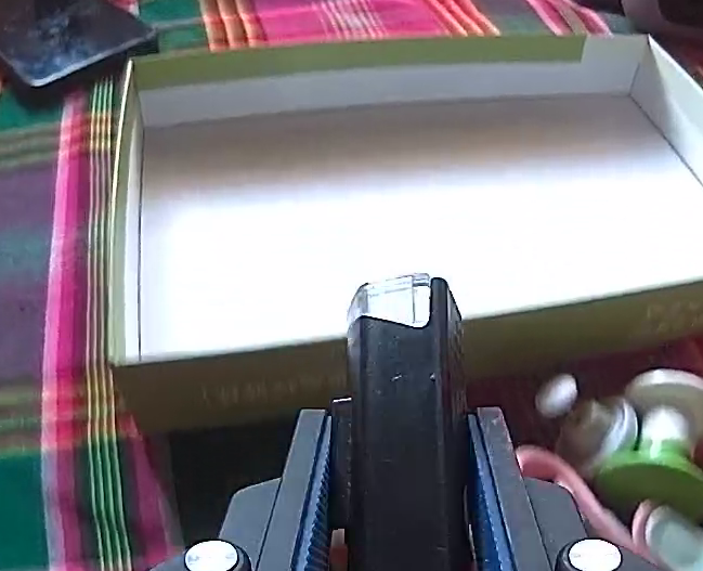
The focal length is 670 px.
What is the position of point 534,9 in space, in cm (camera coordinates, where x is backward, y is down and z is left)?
(-37.3, -16.9, -11.0)

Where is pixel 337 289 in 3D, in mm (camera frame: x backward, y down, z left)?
(-220, 1, 5)

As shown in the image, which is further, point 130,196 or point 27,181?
point 27,181

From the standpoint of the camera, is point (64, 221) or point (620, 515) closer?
point (620, 515)

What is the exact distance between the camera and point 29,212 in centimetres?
24.0

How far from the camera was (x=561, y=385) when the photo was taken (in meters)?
0.171

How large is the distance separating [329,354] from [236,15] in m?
0.250

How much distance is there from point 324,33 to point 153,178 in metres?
0.139

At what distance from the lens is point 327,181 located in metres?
0.254

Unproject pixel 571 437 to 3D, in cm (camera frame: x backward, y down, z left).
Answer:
(-17.1, 4.2, -5.9)

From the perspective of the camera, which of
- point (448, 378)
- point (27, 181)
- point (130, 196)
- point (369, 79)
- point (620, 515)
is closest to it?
point (448, 378)

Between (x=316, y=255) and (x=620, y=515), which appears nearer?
(x=620, y=515)

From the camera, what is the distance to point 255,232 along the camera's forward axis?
0.235 metres

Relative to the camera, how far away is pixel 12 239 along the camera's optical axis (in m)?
0.231

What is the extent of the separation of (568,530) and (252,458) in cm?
11.3

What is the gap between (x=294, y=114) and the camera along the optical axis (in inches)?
11.03

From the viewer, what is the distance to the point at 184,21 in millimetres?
338

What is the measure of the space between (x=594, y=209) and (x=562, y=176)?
0.021m

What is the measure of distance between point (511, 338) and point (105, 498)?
122mm

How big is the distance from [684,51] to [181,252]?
322 mm

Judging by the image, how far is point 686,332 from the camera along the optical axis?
20.9cm

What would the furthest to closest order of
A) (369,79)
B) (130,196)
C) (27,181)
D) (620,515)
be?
(369,79), (27,181), (130,196), (620,515)

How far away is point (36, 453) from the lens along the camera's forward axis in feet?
0.580
